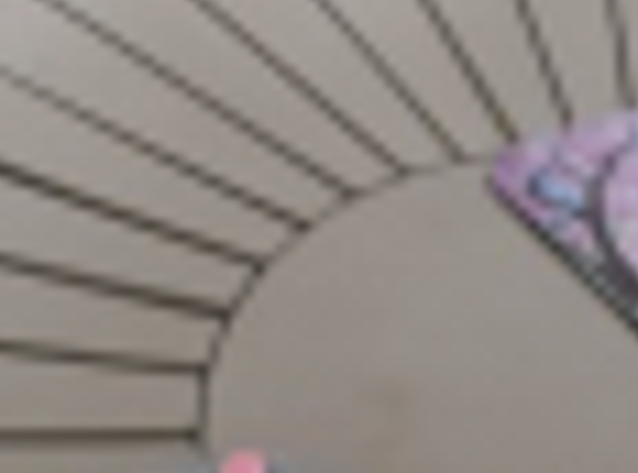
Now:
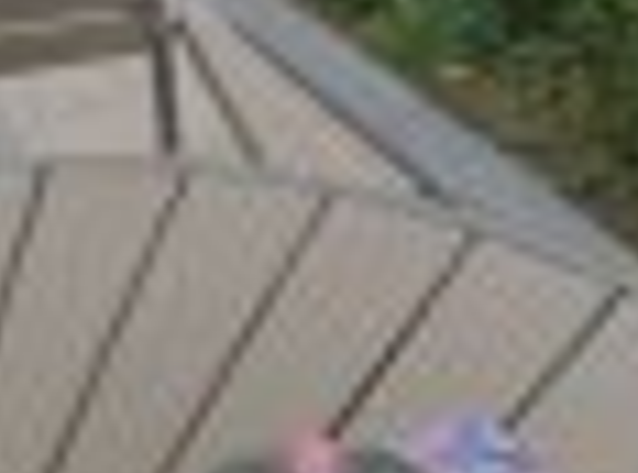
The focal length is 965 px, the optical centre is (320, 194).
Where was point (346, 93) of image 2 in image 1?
hidden
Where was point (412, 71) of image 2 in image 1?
hidden
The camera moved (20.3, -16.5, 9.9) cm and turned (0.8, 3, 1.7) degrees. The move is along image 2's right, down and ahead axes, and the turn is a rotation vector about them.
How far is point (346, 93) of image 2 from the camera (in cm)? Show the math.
Same point in image 1: hidden, so can't triangulate
Depth by eye: about 208.6 cm
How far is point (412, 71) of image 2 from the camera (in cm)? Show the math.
Same point in image 1: hidden, so can't triangulate
Depth by eye: about 218.2 cm
